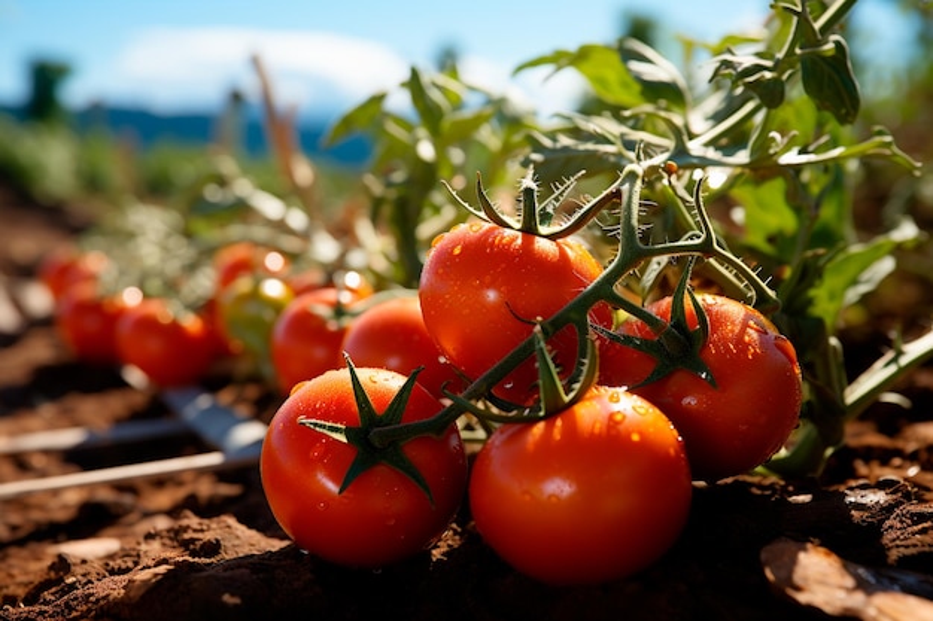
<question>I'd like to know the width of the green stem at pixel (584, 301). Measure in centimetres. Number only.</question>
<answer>0.8</answer>
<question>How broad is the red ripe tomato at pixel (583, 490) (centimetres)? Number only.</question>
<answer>6.8</answer>
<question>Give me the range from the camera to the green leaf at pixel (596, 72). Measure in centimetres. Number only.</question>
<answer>61.9</answer>
